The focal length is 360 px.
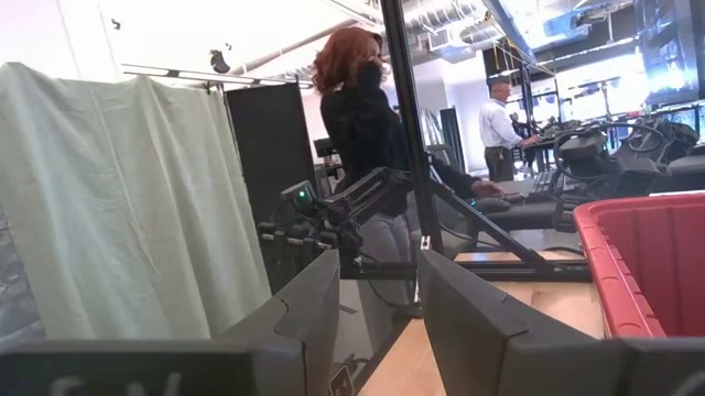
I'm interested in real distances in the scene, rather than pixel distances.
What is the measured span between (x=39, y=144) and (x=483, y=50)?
5.89 meters

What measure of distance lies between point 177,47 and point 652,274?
5.16m

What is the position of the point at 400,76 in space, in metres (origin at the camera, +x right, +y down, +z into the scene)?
(0.111, -0.269, 0.769)

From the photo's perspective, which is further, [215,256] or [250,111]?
[250,111]

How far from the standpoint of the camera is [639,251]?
0.43m

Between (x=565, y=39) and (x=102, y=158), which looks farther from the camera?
(x=565, y=39)

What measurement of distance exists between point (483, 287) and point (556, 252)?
884 mm

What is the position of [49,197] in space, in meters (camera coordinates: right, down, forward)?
(-1.300, -0.014, 1.527)

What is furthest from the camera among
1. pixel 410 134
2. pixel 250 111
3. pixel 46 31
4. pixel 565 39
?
pixel 565 39

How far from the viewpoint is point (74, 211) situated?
64.11 inches

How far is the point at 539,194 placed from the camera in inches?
45.11

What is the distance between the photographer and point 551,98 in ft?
18.31

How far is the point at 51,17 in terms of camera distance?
2086mm

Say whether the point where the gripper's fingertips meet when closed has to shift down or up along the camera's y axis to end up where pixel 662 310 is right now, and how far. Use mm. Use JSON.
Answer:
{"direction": "down", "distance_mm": 117}

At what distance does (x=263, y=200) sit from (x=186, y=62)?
118.92 inches

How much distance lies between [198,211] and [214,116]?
75.4cm

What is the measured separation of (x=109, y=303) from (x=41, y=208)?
1.682 ft

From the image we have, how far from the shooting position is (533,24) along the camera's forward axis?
5640 mm

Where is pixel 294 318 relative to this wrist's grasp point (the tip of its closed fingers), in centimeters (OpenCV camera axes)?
(-2.0, 0.3, -4.5)

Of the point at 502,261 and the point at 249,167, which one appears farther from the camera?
the point at 249,167

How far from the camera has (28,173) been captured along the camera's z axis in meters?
1.48

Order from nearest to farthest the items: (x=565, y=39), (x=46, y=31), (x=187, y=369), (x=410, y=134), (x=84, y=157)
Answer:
(x=187, y=369) < (x=410, y=134) < (x=84, y=157) < (x=46, y=31) < (x=565, y=39)

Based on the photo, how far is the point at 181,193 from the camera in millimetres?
2060

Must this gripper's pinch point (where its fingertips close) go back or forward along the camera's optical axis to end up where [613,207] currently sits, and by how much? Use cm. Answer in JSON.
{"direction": "forward", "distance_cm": 31.9}

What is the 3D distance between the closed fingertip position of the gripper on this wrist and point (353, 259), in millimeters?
855

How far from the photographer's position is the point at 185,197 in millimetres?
2063

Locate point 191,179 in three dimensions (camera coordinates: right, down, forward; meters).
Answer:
(-0.971, -0.127, 2.184)
